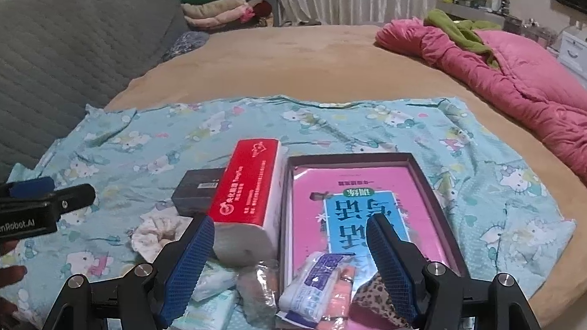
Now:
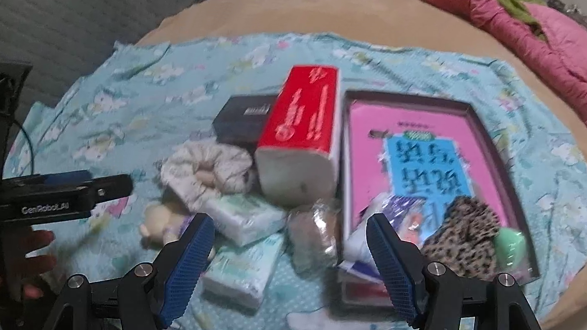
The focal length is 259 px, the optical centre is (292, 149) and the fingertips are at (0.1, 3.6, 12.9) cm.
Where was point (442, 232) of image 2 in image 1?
[372, 281]
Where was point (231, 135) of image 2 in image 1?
[188, 207]
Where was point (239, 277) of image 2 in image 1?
[198, 326]
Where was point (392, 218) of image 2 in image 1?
[321, 273]
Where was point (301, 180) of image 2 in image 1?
[243, 247]
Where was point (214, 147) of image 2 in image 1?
[174, 219]
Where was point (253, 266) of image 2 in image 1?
[209, 317]
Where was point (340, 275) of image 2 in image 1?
[277, 322]
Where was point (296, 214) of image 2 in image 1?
[242, 274]
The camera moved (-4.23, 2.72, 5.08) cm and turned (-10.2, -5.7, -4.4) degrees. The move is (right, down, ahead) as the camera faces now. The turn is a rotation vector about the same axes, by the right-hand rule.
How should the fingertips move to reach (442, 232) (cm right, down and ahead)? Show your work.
In image 1: (372, 281)
Lens distortion: too large to triangulate
Depth ≈ 21.2 cm
Right of the camera ≈ 14.6 cm
Down from the camera ≈ 8.1 cm
Offset = (right, down, depth) - fingertips = (14.6, 8.1, 21.2) - (0.1, 3.6, 12.9) = (14.5, 4.5, 8.3) cm
Between the fingers? no
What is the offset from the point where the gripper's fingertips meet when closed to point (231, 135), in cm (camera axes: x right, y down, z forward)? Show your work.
In image 1: (188, 207)
Lens distortion: too large to triangulate
Depth ≈ 31.4 cm
Right of the camera ≈ -7.6 cm
Down from the camera ≈ -1.7 cm
Offset = (right, down, depth) - fingertips = (-7.6, -1.7, 31.4) - (0.1, 3.6, 12.9) = (-7.7, -5.3, 18.5) cm
Between the fingers? no
